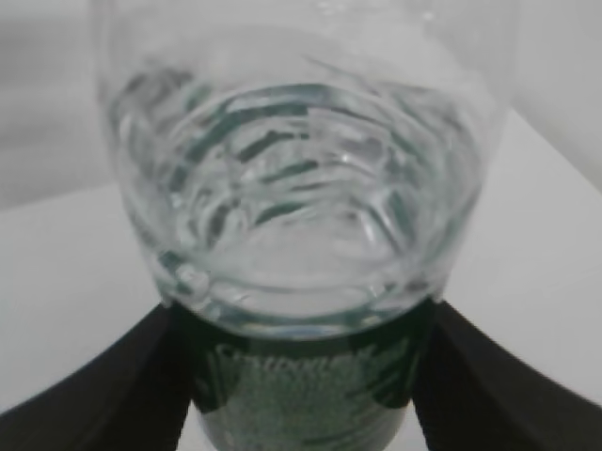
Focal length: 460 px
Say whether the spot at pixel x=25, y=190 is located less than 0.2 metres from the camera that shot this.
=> nope
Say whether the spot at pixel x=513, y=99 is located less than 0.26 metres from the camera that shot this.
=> nope
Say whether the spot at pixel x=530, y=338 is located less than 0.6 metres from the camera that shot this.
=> yep
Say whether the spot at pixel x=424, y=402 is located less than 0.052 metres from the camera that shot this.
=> nope
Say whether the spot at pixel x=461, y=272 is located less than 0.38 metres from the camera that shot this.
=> yep
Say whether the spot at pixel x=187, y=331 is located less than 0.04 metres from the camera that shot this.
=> nope
